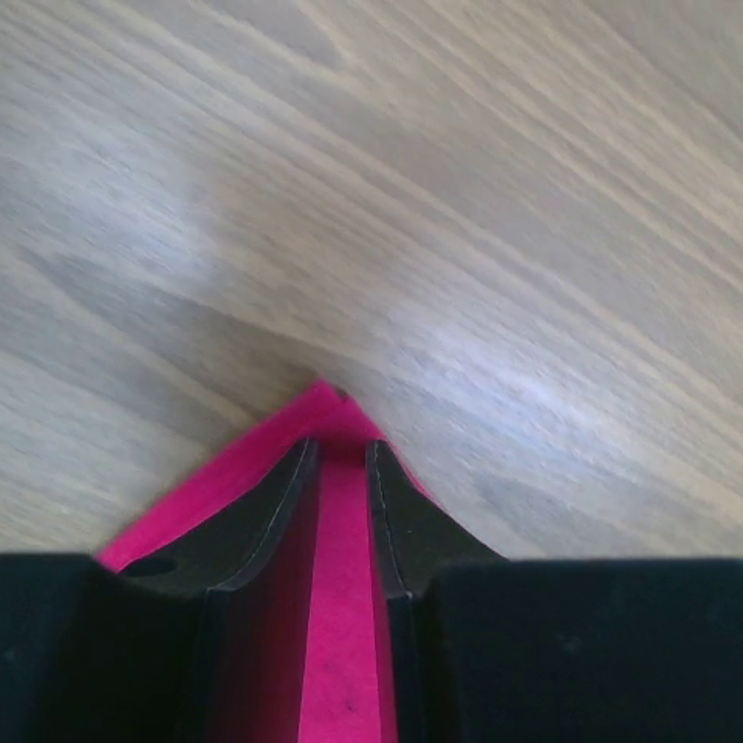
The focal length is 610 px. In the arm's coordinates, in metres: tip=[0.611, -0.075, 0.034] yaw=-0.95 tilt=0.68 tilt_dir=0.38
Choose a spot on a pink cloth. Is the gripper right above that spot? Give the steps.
Pink cloth: at (339, 705)
Spot straight below the gripper: (337, 448)
Error right in the picture ≈ 0.000 m
Error up in the picture ≈ -0.080 m
Picture right, in the arm's axes = (cos(yaw), sin(yaw)) = (cos(-0.95), sin(-0.95)) = (0.582, -0.813)
Picture up, in the arm's axes = (-sin(yaw), cos(yaw)) = (0.813, 0.582)
Move = error right × picture right + error up × picture up = 0.000 × (0.582, -0.813) + (-0.080) × (0.813, 0.582) = (-0.065, -0.047) m
New position = tip + move = (0.611, -0.075) + (-0.065, -0.047) = (0.546, -0.122) m
Distance to move = √((-0.065)² + (-0.047)²) = 0.080 m
Lined up (within 0.02 m)? 0.080 ≥ 0.02, so no
